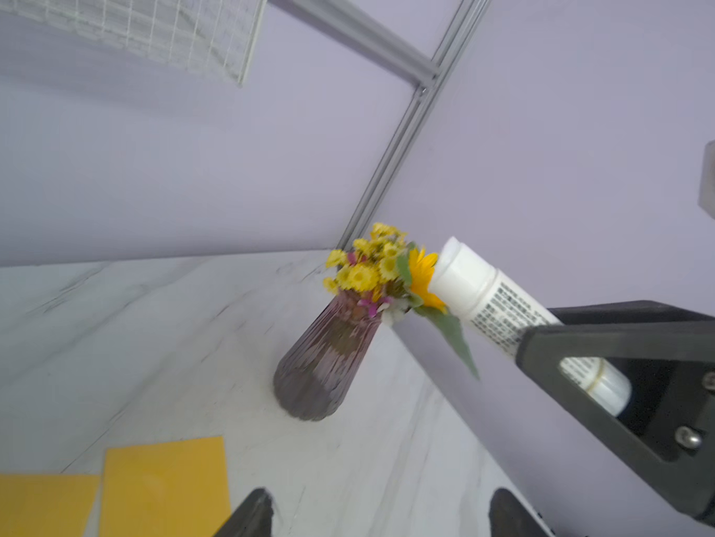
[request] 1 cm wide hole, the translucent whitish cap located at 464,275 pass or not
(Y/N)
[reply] N
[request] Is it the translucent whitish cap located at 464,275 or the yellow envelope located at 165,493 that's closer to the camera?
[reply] The translucent whitish cap, by the look of it.
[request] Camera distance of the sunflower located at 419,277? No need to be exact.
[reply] 35 cm from the camera.
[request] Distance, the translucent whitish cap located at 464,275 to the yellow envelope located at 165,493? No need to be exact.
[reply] The distance is about 38 cm.
